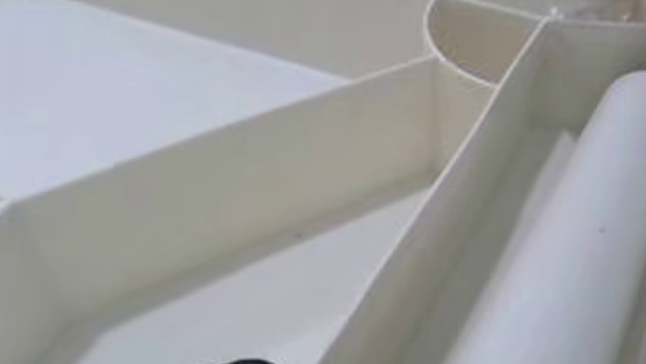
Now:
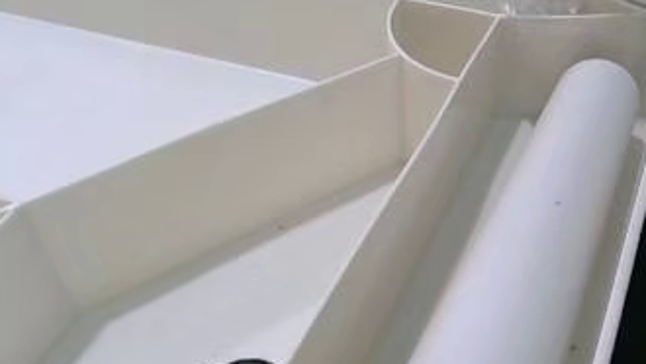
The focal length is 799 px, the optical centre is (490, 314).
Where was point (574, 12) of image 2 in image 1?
[625, 19]
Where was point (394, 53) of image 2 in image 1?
[429, 54]
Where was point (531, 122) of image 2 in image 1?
[573, 135]
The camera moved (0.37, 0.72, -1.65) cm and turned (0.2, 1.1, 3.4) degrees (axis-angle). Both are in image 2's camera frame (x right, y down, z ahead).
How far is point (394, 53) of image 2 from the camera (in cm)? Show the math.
In image 1: (429, 54)
Lens distortion: small
Without the rotation = (429, 54) rotated by (-0.2, -1.1, -3.4) degrees = (398, 61)
Disparity in y = 61 − 53 = 8 px, too small to triangulate
Depth ≈ 21.2 cm
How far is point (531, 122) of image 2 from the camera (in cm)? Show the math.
In image 1: (573, 135)
Lens distortion: small
Without the rotation = (573, 135) rotated by (-0.2, -1.1, -3.4) degrees = (547, 134)
Disparity in x = 547 − 531 = 16 px
Pixels from centre = 547 − 490 = 57 px
Depth = (focal length × move right − pixels from centre × move ahead) / disparity = (799 × 0.37 − 57 × (-1.65)) / 16 = (295.63 − (-94.05)) / 16 = 389.68 / 16 = 24.4 cm
